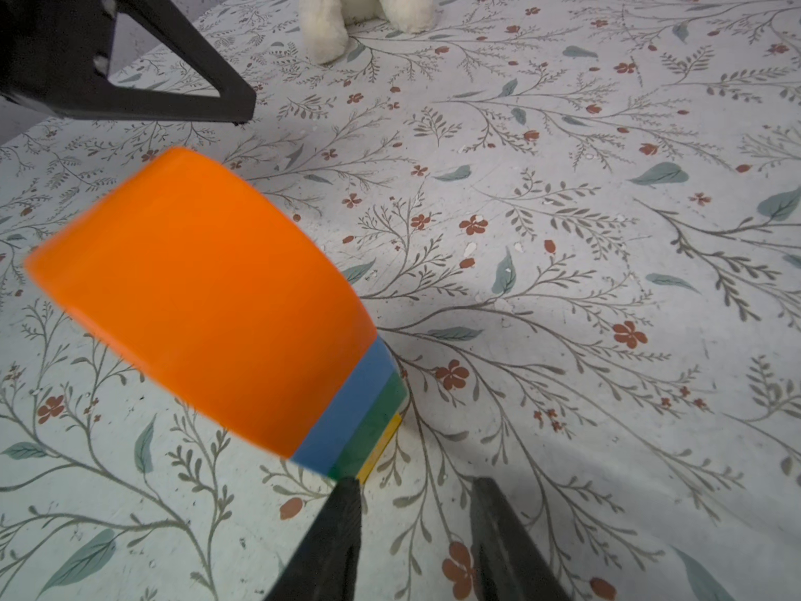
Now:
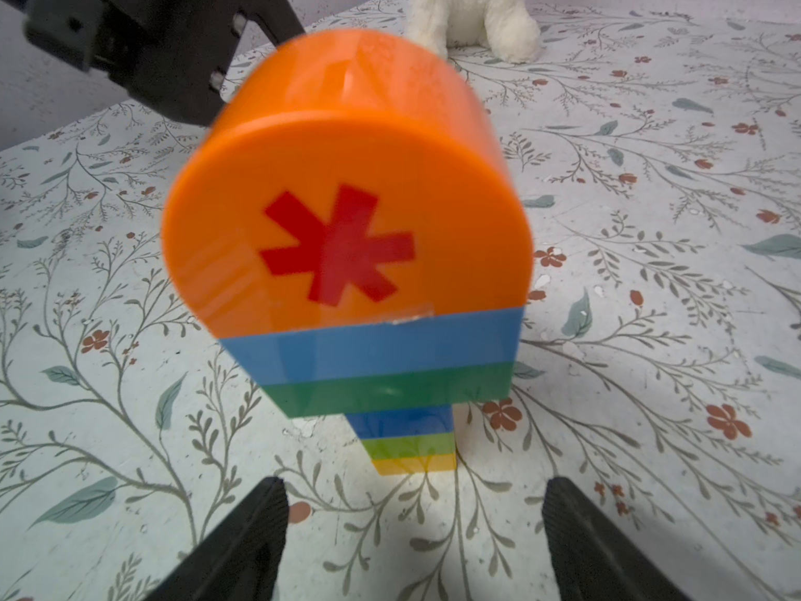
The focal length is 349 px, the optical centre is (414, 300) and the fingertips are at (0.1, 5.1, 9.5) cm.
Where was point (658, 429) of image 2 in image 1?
[578, 355]
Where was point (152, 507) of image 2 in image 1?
[154, 543]
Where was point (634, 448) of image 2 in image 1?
[561, 375]
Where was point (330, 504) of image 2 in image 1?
[319, 492]
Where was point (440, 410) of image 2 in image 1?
[399, 386]
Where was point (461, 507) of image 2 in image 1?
[430, 462]
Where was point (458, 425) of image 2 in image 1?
[416, 394]
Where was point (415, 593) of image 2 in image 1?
[404, 541]
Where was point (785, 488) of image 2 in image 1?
[673, 376]
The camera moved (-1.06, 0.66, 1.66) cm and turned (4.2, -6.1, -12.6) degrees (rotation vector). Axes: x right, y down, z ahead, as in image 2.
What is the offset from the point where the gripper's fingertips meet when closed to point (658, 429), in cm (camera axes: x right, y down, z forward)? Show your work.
In image 1: (578, 355)
Lens distortion: small
Without the rotation = (578, 355) rotated by (-4.2, 6.1, 12.6) degrees = (609, 427)
Disparity in x = 609 - 658 = -49 px
Pixels from centre = 609 - 414 = 195 px
Depth = (focal length * move right - pixels from centre * move ahead) / disparity = (349 * (-1.06) - 195 * 1.66) / (-49) = (-369.94 - 323.7) / (-49) = -693.64 / (-49) = 14.2 cm
Right of the camera ≈ 10.0 cm
Down from the camera ≈ 4.9 cm
From the fingertips = (right, down, depth) - fingertips = (10.0, 4.9, 14.2) - (0.1, 5.1, 9.5) = (9.9, -0.2, 4.7) cm
If I closed now, would that point be between the fingertips? no
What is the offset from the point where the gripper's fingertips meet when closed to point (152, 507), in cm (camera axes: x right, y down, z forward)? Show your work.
In image 1: (154, 543)
Lens distortion: small
Without the rotation = (154, 543) rotated by (-4.2, 6.1, 12.6) degrees = (151, 503)
Disparity in y = 503 - 507 = -4 px, too small to triangulate
Estimated depth ≈ 14.6 cm
Right of the camera ≈ -11.0 cm
Down from the camera ≈ 8.1 cm
From the fingertips = (right, down, depth) - fingertips = (-11.0, 8.1, 14.6) - (0.1, 5.1, 9.5) = (-11.1, 3.0, 5.1) cm
If I closed now, would that point be between the fingertips? no
